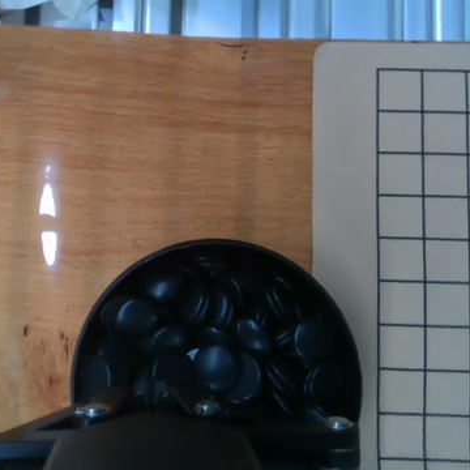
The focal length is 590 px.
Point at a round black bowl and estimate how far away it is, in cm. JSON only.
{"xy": [205, 285], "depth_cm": 27.8}
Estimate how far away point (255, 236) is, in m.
0.31
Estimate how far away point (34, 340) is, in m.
0.31
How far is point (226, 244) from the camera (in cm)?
27.0
